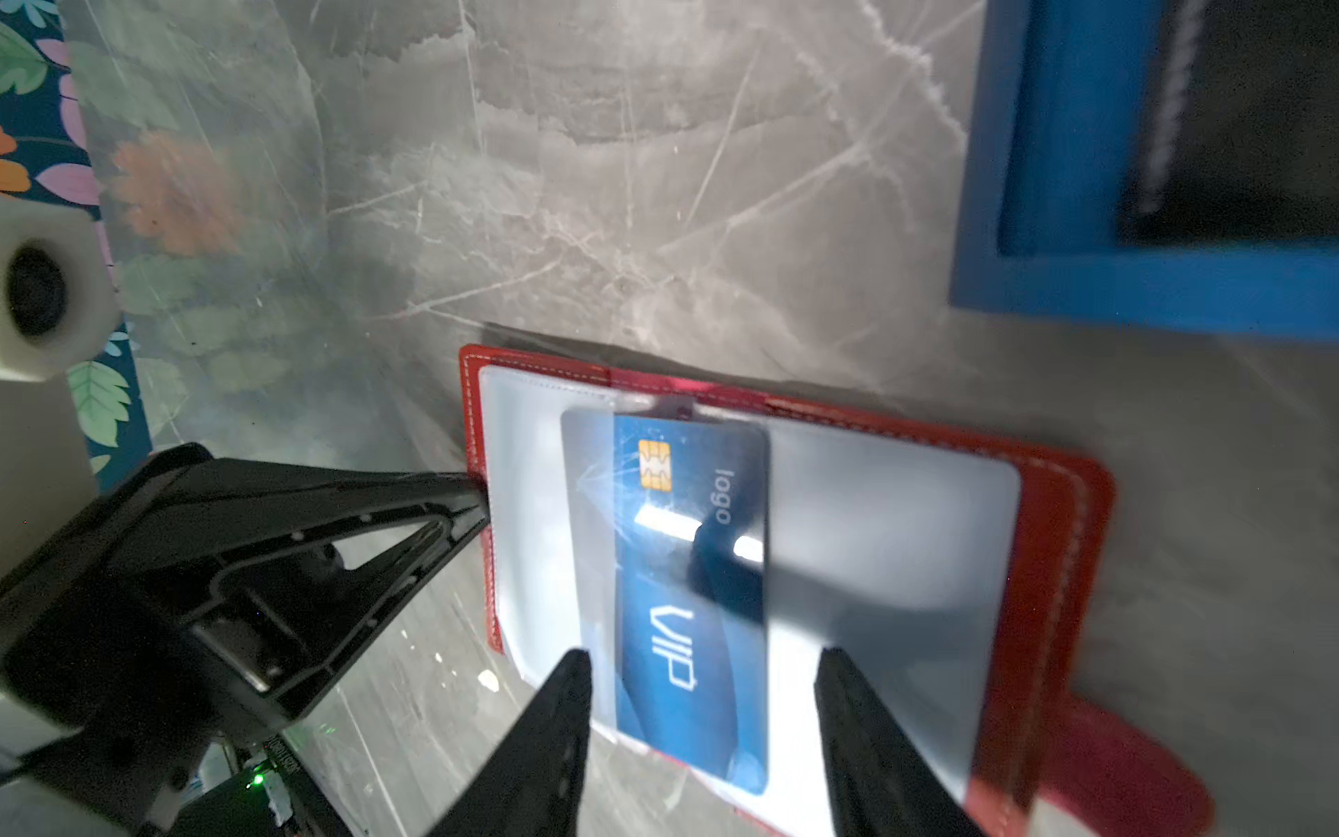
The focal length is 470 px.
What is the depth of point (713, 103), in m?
0.10
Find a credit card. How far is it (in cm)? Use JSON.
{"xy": [690, 469], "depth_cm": 11.2}
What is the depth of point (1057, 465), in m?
0.08
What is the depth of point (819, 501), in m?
0.10
